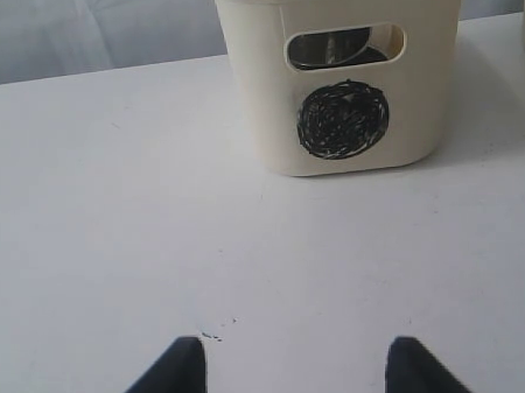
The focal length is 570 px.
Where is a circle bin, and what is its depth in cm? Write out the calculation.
Location: (257, 100)
Endpoints: (236, 74), (452, 74)
Size in the image = 452 − 236 = 216 px
Physical size ≈ 14.5 cm
Distance from the camera = focal length × physical size / size in the image = 570 × 14.5 / 216 = 38.3 cm
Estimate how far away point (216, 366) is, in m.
0.30
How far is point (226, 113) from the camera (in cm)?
55.7
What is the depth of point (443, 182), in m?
0.42
